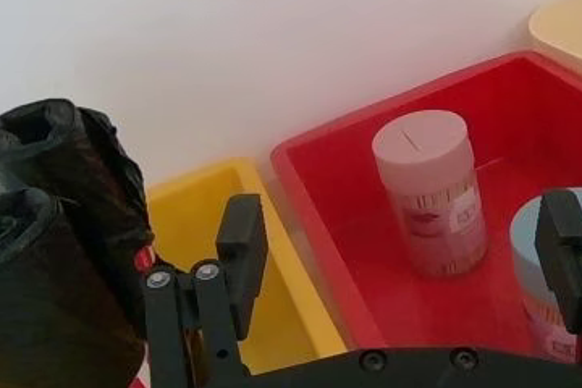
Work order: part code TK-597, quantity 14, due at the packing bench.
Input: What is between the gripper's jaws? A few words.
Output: Nothing; the jaws are open.
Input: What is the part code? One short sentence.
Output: The part code is TK-597.
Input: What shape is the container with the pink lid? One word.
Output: Cylindrical
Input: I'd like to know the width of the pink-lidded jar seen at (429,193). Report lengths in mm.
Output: Roughly 45 mm.
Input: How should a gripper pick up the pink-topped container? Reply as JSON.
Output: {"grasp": "close the jaws around opposite sides of the body", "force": "gentle but firm", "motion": "lift straight up, clear of the tray rim"}
